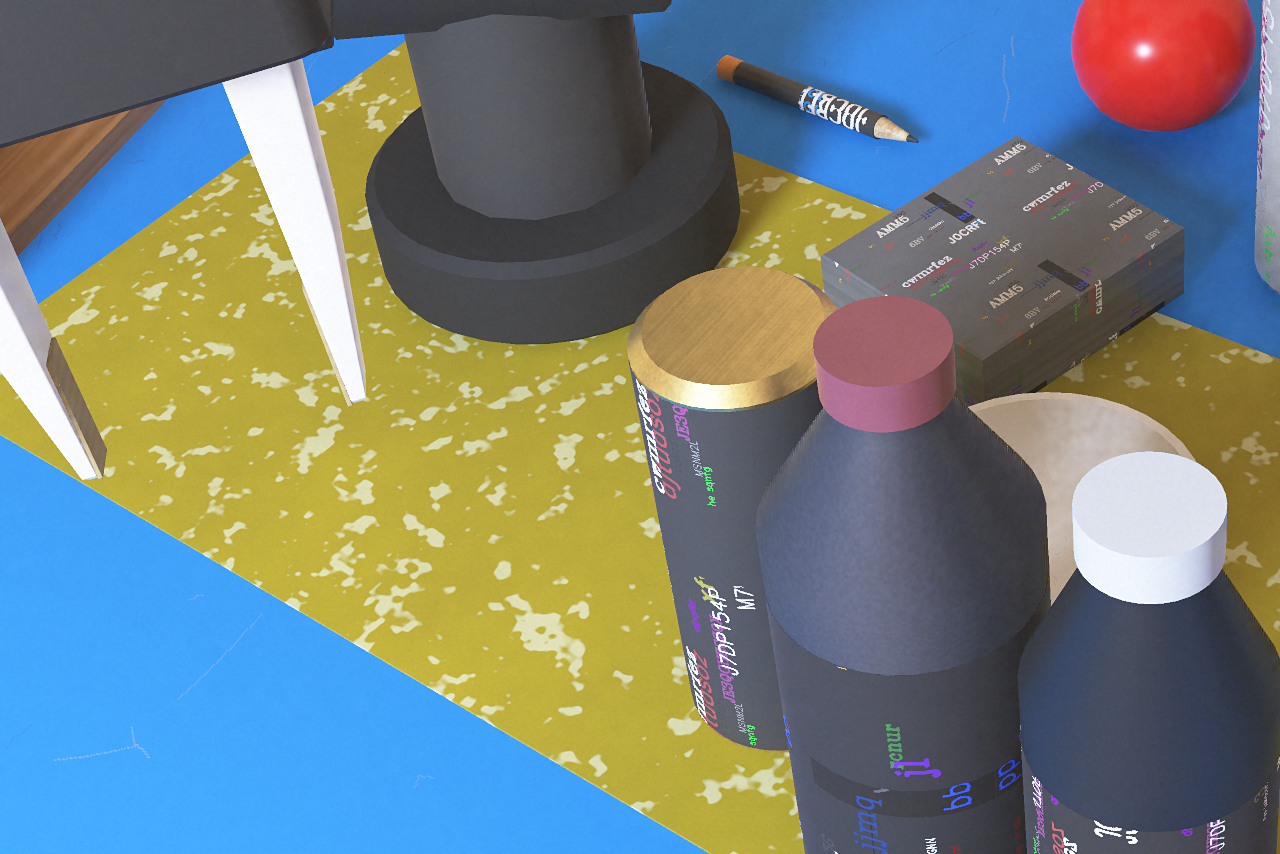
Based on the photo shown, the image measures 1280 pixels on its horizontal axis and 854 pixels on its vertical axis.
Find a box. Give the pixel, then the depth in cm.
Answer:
(1017, 266), 76.6 cm

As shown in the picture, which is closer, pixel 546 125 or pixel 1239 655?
pixel 1239 655

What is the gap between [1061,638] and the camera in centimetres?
50.3

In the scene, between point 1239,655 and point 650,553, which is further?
point 650,553

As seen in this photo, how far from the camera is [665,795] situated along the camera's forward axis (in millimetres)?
665

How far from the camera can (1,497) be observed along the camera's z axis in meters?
0.80

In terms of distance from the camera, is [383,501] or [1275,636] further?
[383,501]

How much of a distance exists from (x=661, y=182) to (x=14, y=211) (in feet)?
0.83

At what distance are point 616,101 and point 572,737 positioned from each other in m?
0.22

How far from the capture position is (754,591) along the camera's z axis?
623 millimetres

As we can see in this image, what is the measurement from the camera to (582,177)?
0.80m

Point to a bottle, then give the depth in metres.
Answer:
[1150,679], 0.491 metres

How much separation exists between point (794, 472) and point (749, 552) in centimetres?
6.8

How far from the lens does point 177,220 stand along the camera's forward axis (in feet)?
2.94

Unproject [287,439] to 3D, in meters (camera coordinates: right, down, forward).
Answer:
(-0.115, 0.004, 0.797)

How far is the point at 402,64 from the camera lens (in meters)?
0.95

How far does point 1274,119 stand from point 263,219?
1.188 feet

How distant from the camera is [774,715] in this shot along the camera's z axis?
654 mm

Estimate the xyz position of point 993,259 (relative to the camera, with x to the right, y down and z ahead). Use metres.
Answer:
(0.111, -0.053, 0.770)
